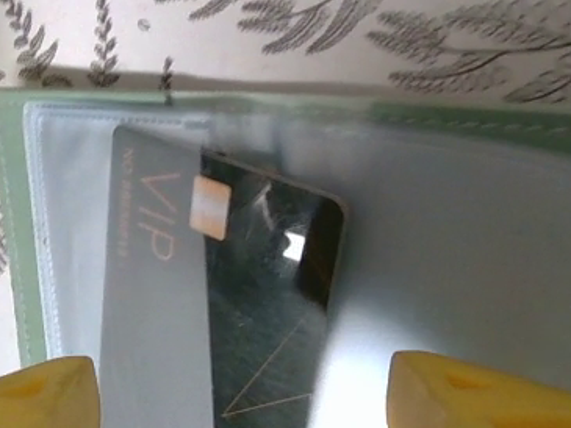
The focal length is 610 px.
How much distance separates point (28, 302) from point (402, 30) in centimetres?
12.5

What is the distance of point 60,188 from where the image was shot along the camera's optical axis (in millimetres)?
150

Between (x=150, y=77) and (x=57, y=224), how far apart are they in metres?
0.050

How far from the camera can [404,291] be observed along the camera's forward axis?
10.6 cm

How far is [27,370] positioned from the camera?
84 mm

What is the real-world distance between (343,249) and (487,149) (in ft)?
0.099

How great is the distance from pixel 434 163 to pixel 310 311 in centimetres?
3.5

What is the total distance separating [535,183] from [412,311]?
29 mm

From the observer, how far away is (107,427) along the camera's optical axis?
15.7 centimetres

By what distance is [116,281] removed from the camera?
14.2 cm

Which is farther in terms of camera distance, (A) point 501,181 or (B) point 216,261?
(B) point 216,261

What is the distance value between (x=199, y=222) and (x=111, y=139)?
30 millimetres

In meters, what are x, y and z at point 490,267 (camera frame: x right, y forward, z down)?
(0.031, 0.098, 0.008)

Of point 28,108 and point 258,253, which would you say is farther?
point 28,108

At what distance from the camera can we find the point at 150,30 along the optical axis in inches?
4.97

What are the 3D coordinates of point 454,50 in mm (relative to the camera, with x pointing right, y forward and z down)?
(26, 95, -26)

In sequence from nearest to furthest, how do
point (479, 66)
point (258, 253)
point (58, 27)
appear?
point (479, 66)
point (258, 253)
point (58, 27)

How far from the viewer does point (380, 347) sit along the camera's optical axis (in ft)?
0.363

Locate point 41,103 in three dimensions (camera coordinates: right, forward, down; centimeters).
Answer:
(-6.1, 14.6, -2.7)

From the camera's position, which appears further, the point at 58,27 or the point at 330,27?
the point at 58,27

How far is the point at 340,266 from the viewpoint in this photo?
0.111 metres

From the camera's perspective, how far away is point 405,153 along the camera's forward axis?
10.1cm

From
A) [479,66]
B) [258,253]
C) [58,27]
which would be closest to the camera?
[479,66]
